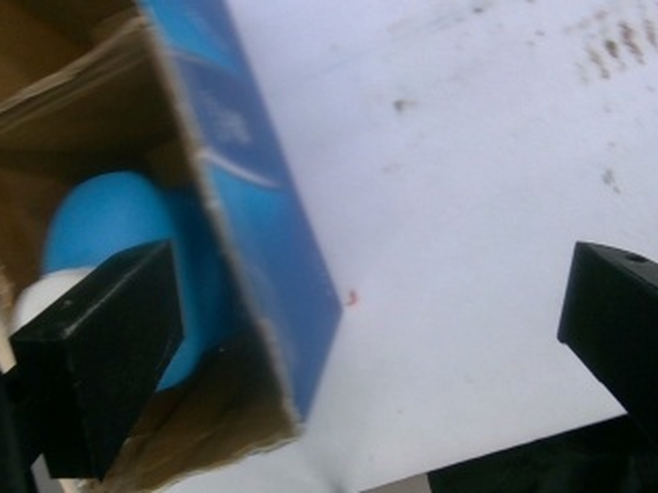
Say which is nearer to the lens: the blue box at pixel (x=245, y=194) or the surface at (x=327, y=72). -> The blue box at pixel (x=245, y=194).
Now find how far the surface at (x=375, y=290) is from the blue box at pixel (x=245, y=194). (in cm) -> 15.4 cm.
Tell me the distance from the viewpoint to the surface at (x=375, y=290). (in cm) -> 31.6 cm.
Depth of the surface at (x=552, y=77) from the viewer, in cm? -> 28.5 cm.
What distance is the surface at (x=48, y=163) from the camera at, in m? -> 0.213 m.
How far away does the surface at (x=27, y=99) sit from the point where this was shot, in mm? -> 152 mm.
